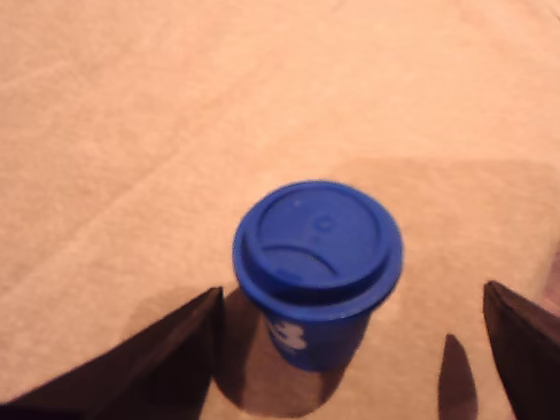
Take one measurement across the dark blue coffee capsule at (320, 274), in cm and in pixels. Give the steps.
Actual size ≈ 3.3 cm
Edge pixels: (238, 224), (376, 308)
Apparent size = √((376 − 238)² + (308 − 224)²) = 162 px
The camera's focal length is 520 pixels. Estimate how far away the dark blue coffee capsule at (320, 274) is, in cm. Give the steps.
Distance = focal length × actual size ÷ apparent size = 520 × 3.3 ÷ 162 = 10.6 cm
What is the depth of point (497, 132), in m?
0.191
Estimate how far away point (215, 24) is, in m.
0.198
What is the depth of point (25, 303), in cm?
12.7
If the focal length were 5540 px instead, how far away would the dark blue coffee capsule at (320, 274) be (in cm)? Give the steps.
Distance = focal length × actual size ÷ apparent size = 5540 × 3.3 ÷ 162 = 112.9 cm
